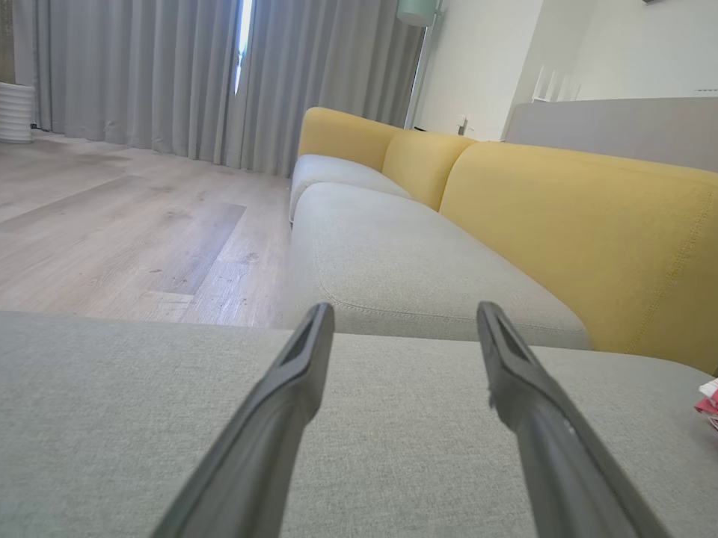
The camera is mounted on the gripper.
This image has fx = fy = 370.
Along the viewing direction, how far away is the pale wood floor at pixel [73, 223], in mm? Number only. 1481
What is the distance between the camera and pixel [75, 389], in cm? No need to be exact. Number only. 25
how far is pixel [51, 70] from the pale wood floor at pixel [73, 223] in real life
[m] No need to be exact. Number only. 2.35
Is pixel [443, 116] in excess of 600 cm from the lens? No
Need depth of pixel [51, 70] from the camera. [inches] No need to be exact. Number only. 117
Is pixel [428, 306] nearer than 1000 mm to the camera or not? Yes
